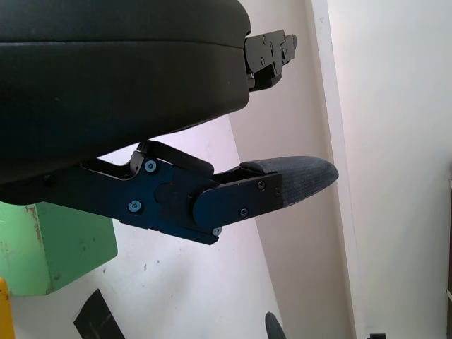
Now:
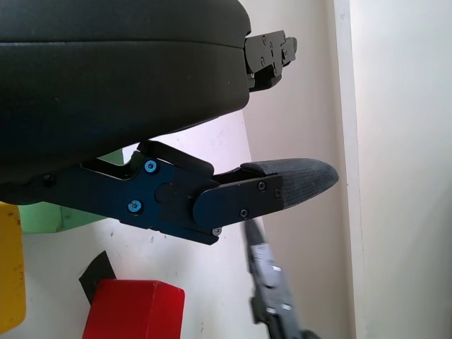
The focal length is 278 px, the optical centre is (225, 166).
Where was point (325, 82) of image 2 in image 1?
[310, 86]
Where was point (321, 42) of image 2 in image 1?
[303, 47]
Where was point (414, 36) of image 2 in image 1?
[394, 35]
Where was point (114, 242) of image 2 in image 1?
[107, 278]
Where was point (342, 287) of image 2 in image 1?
[339, 283]
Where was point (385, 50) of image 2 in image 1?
[366, 50]
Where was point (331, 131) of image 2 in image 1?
[318, 134]
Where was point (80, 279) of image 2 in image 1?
[74, 322]
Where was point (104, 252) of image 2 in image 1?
[97, 290]
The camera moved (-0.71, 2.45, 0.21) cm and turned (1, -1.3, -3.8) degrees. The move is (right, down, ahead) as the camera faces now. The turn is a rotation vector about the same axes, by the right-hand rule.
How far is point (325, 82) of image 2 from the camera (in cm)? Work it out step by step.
In image 1: (310, 86)
Lens distortion: small
Without the rotation = (310, 86) rotated by (-1, 1.3, 3.8) degrees = (322, 97)
Parallax in y = 97 - 82 = 15 px
Pixels from centre = 97 - 166 = -69 px
Depth = (focal length * move down - pixels from centre * move ahead) / parallax = (278 * 2.45 - (-69) * 0.21) / 15 = (681.1 - (-14.49)) / 15 = 695.59 / 15 = 46.4 cm
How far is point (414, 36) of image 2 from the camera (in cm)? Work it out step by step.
In image 1: (394, 35)
Lens distortion: small
Without the rotation = (394, 35) rotated by (-1, 1.3, 3.8) degrees = (410, 51)
Parallax in y = 51 - 36 = 15 px
Pixels from centre = 51 - 166 = -115 px
Depth = (focal length * move down - pixels from centre * move ahead) / parallax = (278 * 2.45 - (-115) * 0.21) / 15 = (681.1 - (-24.15)) / 15 = 705.25 / 15 = 47.0 cm
